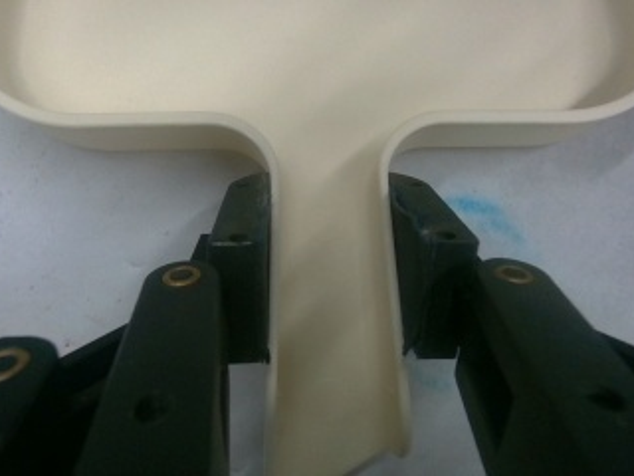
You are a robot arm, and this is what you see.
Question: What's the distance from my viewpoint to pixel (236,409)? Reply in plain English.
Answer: Roughly 9.5 cm.

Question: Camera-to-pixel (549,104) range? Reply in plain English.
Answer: Estimated at 11.2 cm.

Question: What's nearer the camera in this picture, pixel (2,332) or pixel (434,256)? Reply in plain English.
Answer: Pretty sure it's pixel (434,256).

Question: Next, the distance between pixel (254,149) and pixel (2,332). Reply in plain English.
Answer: It comes to 7.9 cm.

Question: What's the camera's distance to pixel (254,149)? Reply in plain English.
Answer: Maybe 9.6 cm.

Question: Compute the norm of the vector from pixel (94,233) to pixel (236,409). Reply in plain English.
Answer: About 5.9 cm, straight-line.

